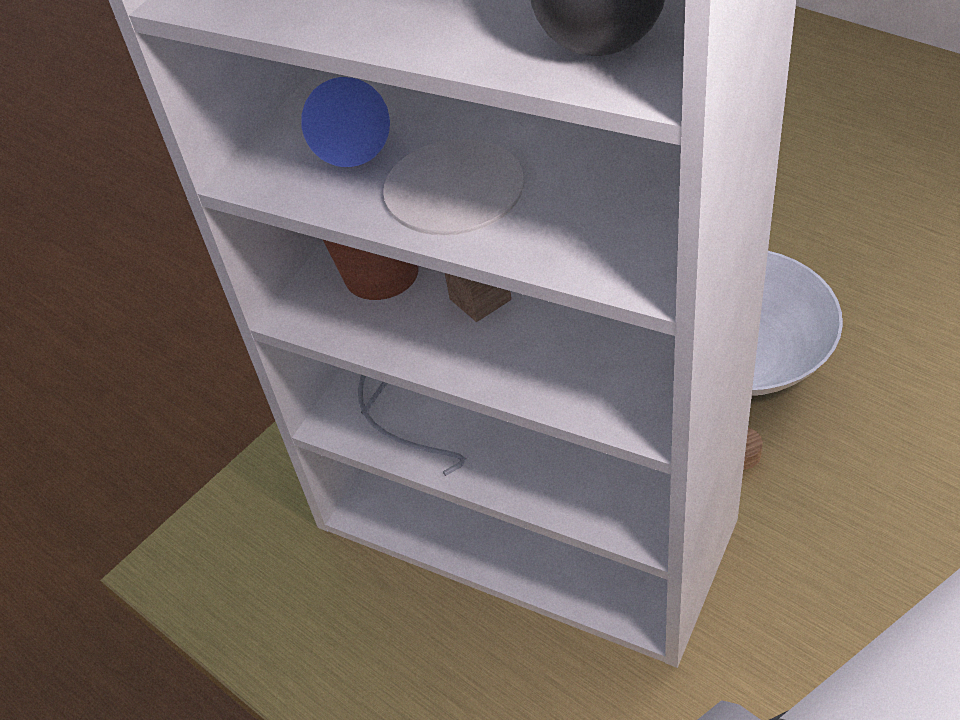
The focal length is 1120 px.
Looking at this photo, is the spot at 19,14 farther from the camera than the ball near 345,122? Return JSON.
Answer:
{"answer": true}
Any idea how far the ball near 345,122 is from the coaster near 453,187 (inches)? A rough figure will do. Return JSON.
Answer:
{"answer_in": 3}
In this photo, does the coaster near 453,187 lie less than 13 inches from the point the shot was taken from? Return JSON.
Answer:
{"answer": false}
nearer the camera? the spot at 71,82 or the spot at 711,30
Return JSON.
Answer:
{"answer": "spot at 711,30"}
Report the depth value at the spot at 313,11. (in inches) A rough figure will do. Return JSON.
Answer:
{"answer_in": 24}
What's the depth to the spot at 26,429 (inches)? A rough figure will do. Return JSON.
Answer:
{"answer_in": 95}
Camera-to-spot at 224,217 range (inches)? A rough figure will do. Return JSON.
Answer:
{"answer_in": 30}
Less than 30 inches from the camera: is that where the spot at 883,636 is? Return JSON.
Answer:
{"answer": true}
